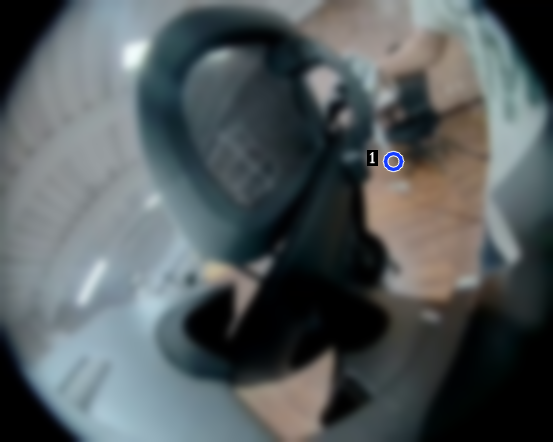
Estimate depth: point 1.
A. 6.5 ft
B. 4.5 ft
B
